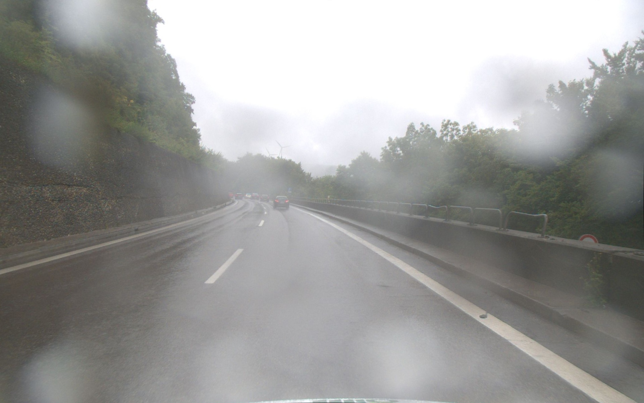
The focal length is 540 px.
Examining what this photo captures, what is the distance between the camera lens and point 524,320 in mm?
7006

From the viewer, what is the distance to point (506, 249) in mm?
10367

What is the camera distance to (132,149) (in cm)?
2714

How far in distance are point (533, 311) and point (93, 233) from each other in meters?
15.0

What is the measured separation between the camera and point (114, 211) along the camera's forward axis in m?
21.7

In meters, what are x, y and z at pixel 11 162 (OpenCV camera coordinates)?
(-8.34, -0.90, 14.30)

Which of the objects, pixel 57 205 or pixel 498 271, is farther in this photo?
pixel 57 205

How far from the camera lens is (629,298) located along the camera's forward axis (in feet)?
21.8

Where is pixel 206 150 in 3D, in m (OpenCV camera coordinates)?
(-11.81, -4.47, 53.09)

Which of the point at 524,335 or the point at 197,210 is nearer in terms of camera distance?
the point at 524,335

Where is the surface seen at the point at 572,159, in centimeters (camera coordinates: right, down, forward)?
(1289, -193, 2847)

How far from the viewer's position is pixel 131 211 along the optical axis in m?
23.9

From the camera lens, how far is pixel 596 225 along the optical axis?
25596 millimetres

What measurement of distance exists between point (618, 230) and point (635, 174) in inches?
106

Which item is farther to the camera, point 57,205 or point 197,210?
point 197,210

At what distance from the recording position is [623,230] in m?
24.8

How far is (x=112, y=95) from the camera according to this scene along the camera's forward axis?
1752 inches

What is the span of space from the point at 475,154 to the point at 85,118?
107 feet

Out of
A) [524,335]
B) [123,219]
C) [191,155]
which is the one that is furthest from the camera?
[191,155]

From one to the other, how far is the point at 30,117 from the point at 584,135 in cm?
2625

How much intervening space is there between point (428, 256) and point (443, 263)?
3.78 ft

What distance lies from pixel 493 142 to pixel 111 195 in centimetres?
3181

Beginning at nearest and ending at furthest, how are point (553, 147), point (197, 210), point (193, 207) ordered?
point (553, 147) < point (197, 210) < point (193, 207)
